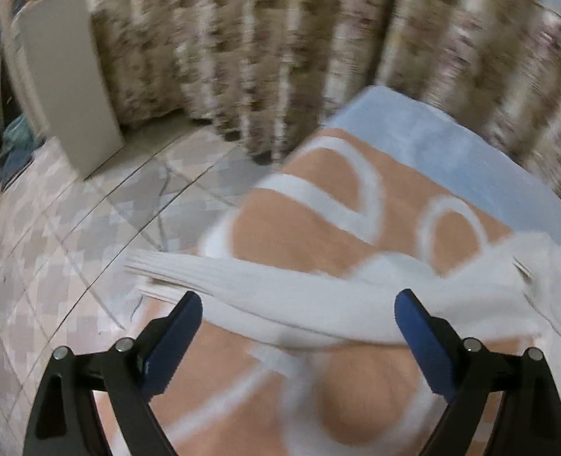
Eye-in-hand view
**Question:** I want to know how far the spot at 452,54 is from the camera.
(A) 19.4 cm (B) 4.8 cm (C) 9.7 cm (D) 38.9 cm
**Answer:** (D) 38.9 cm

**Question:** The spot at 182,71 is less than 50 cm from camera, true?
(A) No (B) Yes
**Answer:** (A) No

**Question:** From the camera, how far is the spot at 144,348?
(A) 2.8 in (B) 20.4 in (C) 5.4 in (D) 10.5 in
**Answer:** (A) 2.8 in

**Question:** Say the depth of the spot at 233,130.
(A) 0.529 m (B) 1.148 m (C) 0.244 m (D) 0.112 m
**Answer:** (B) 1.148 m

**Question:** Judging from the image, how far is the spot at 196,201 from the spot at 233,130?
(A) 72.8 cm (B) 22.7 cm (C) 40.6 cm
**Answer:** (C) 40.6 cm

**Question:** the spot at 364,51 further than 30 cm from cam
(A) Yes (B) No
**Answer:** (A) Yes

